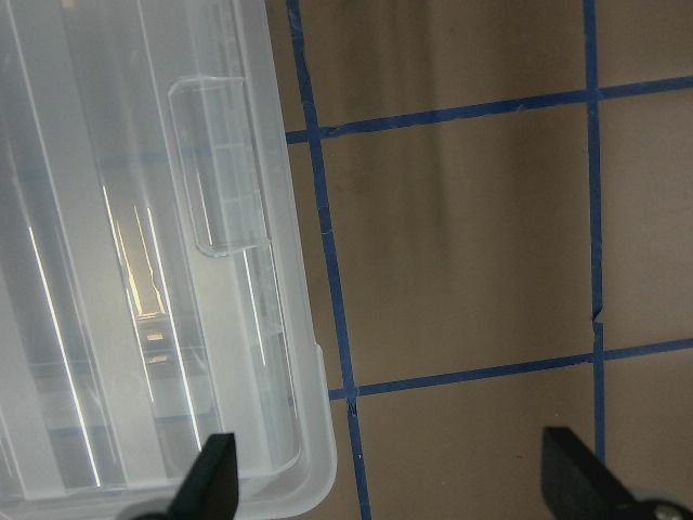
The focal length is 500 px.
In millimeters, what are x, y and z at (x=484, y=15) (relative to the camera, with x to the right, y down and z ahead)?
(107, -196, 406)

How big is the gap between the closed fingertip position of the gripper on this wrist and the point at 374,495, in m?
0.39

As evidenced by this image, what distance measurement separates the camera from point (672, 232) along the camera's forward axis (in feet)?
1.48

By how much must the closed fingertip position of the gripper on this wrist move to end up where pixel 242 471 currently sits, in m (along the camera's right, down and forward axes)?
(-0.084, 0.082, 0.171)

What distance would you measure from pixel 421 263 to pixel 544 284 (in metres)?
0.12

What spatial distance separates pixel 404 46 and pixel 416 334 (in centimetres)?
25.1

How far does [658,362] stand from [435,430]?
224 mm

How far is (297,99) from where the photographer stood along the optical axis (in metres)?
0.41

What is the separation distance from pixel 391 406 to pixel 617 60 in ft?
1.20

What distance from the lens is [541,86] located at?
1.376ft

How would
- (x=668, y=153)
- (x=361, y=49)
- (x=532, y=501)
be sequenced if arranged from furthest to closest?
(x=532, y=501), (x=668, y=153), (x=361, y=49)

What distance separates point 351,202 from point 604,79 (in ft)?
0.78

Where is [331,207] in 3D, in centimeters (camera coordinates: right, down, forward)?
(-1.8, -4.3, 43.6)

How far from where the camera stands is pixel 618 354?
476mm

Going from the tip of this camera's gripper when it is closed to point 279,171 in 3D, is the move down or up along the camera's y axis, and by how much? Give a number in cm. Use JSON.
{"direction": "up", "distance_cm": 10.5}

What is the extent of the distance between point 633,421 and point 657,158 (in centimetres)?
25.6

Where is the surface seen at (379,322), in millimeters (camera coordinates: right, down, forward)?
(24, 61, 461)

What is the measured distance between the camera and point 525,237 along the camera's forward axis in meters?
0.45

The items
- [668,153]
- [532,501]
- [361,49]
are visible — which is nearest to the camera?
[361,49]

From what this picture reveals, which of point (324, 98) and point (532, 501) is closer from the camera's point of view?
point (324, 98)

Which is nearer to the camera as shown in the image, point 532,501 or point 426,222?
point 426,222

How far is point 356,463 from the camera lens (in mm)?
493

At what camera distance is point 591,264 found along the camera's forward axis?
1.494 ft

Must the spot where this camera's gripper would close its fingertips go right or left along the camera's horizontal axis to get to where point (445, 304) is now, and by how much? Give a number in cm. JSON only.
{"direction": "right", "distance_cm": 7.4}

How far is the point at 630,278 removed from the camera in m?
0.46

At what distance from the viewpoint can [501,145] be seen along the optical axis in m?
0.43
